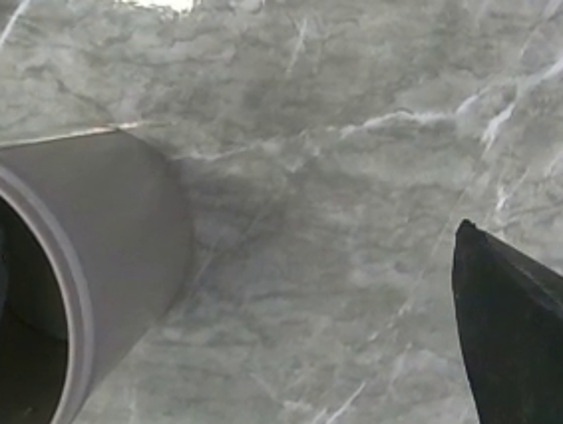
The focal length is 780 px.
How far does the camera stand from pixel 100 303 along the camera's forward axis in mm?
233

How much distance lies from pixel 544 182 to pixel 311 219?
0.105 m

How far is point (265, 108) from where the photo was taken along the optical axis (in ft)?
1.176

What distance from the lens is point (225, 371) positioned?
1.247 feet

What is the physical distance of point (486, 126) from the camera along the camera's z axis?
0.351 meters

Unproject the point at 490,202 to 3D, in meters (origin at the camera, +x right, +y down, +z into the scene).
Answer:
(0.093, -0.005, 0.356)

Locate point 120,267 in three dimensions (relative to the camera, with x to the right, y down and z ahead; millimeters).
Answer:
(-53, 18, 256)

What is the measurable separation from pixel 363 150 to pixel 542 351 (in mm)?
256

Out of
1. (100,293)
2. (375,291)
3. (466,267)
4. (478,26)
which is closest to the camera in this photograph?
(466,267)

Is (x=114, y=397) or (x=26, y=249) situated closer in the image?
(x=26, y=249)

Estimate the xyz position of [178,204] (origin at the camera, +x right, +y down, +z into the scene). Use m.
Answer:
(-0.047, -0.004, 0.355)

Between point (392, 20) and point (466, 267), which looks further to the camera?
point (392, 20)

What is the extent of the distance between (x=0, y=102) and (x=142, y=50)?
7.4 cm

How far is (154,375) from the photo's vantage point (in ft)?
1.259

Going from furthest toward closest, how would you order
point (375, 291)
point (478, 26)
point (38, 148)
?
point (375, 291), point (478, 26), point (38, 148)

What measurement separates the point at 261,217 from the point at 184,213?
0.036 metres

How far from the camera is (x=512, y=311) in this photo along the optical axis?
11.6cm

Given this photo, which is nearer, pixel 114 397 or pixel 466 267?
pixel 466 267

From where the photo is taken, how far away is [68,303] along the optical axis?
0.704ft

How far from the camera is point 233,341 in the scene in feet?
1.238

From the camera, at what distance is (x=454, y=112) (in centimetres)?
35.1

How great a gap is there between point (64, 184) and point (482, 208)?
194mm

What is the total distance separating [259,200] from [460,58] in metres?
0.111
